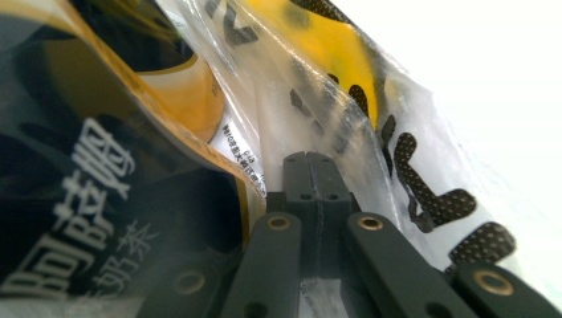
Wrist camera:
[INFO] far object the spot at pixel (256, 229) vs the spot at pixel (224, 121): the spot at pixel (224, 121)
[INFO] measured depth of the spot at pixel (561, 137): 108 mm
[INFO] line length the spot at pixel (256, 229) to the spot at pixel (357, 217): 26 mm
[INFO] the spot at pixel (485, 268)/the spot at pixel (336, 211) farther from lens: the spot at pixel (336, 211)
